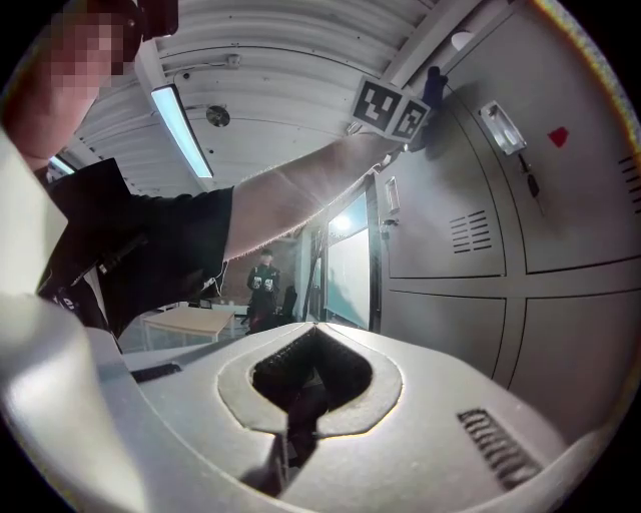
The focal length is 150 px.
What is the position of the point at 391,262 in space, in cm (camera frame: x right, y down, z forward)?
(18.6, 2.4, 36.9)

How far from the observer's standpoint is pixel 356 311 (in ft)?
6.11

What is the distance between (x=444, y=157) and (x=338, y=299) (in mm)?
2387

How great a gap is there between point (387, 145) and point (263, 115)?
164.3cm

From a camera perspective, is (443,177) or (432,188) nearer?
(443,177)

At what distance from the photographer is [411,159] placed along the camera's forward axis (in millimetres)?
301

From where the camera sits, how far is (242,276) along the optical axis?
3.72 meters

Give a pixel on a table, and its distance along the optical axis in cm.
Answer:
(190,324), 154.1 cm

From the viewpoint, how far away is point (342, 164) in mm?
204

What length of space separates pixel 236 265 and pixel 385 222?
410.4cm

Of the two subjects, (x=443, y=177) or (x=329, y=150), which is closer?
(x=329, y=150)

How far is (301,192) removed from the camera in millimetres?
209

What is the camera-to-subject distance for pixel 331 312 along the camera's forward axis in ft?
8.62

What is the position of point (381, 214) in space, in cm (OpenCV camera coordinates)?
(18.1, -11.1, 41.5)

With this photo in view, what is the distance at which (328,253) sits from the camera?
9.776 ft

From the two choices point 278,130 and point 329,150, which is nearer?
point 329,150

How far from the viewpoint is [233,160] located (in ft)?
5.63

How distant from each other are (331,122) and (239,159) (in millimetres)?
1275

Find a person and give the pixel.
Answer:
(265, 280)
